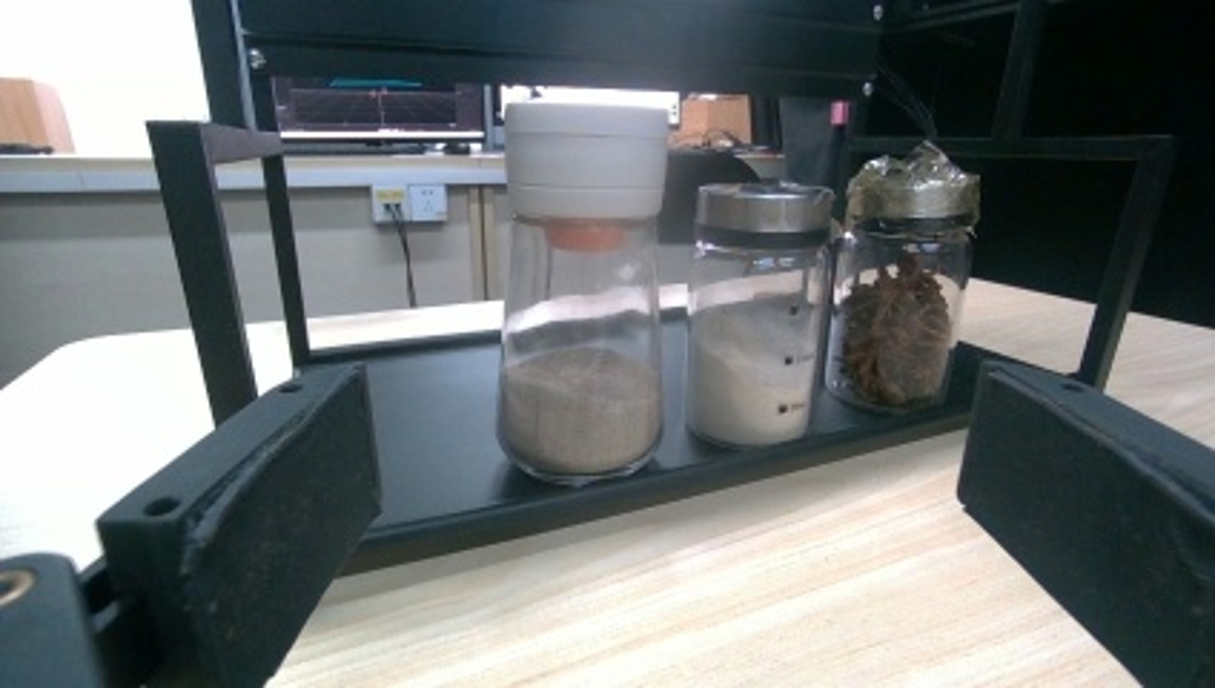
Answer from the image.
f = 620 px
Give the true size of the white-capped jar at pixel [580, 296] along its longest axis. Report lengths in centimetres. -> Roughly 13.8 centimetres at its longest.
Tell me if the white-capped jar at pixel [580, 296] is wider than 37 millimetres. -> Yes.
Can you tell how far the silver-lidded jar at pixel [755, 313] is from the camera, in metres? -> The silver-lidded jar at pixel [755, 313] sits about 0.263 metres away.
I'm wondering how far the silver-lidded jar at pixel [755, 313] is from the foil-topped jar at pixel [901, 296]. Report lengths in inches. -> roughly 4.3 inches
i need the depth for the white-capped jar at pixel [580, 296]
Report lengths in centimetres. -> Close to 22.3 centimetres.
